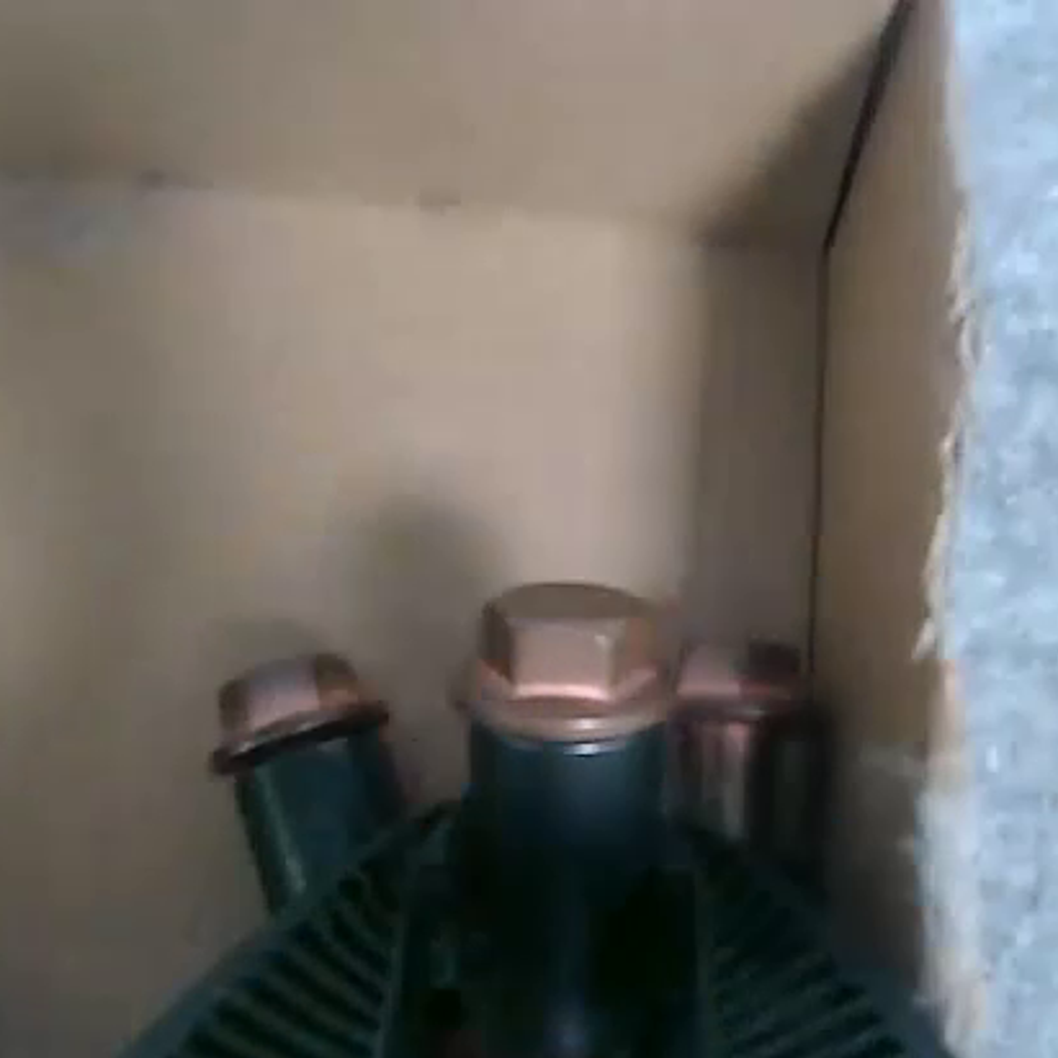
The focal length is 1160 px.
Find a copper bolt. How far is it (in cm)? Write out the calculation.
Position in the image: (570, 668)
Edges: (474, 661), (662, 661)
Size in pixels = 662 - 474 = 188 px
Physical size: about 1.8 cm
Distance from the camera = focal length * physical size / size in pixels = 1160 * 1.8 / 188 = 11.1 cm
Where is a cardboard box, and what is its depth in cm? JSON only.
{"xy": [209, 335], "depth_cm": 16.4}
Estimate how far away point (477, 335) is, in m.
0.165
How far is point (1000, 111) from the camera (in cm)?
17.7
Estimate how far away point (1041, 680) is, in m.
0.152
